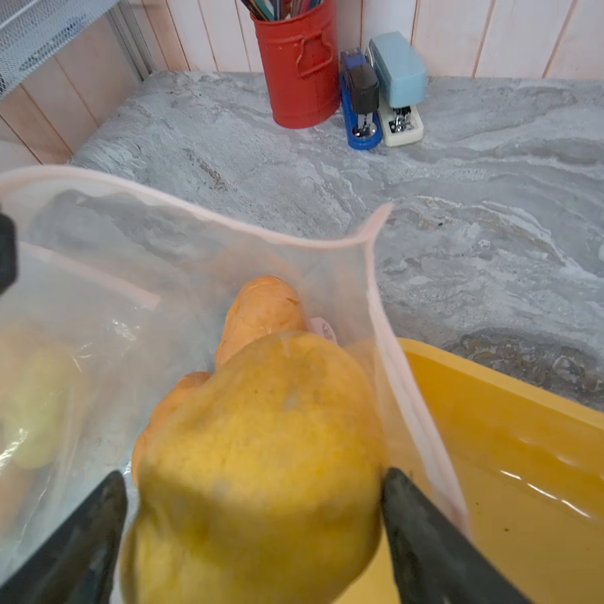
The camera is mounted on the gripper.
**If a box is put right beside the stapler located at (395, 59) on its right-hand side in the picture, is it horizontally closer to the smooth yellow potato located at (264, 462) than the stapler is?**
no

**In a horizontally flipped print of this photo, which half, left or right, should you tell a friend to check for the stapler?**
left

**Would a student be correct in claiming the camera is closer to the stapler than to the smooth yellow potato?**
no

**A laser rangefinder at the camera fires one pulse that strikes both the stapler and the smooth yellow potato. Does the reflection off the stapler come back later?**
yes

